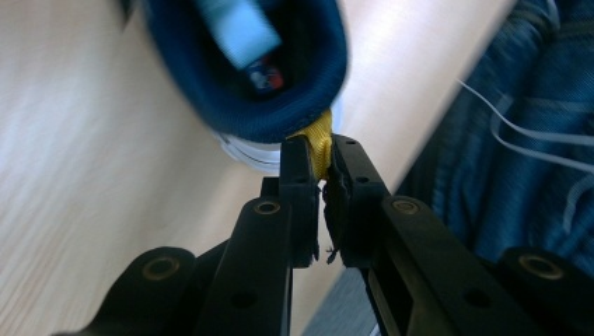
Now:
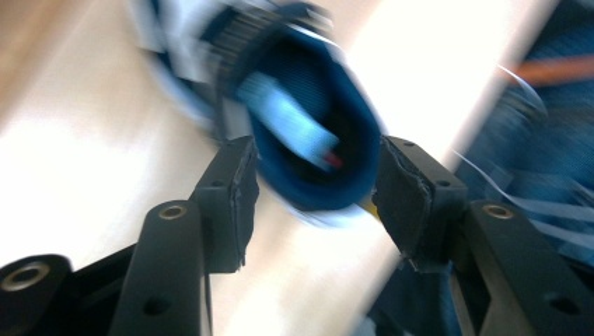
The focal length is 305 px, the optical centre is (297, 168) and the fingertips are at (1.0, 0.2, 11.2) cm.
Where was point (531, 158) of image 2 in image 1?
[539, 80]
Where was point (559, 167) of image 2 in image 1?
[581, 90]
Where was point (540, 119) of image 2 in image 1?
[550, 31]
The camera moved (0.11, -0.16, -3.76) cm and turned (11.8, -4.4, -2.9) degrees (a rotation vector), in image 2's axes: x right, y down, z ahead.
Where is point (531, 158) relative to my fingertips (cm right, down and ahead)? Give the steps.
Same point in image 1: (539, 80)
Lens distortion: small
Corrected for the turn = (539, 80) rotated by (-11.8, 4.4, 2.9) degrees = (573, 155)
Shift in x = 573 - 531 = 42 px
Pixels from centre = 573 - 297 = 276 px
Depth = (focal length × move right - pixels from centre × move ahead) / shift = (305 × 0.11 - 276 × (-3.76)) / 42 = (33.55 - (-1037.76)) / 42 = 1071.31 / 42 = 25.5 cm
Right of the camera ≈ 19.8 cm
Down from the camera ≈ -0.8 cm
From the fingertips = (right, down, depth) - fingertips = (19.8, -0.8, 25.5) - (1.0, 0.2, 11.2) = (18.8, -1.0, 14.3) cm
Between the fingers? no
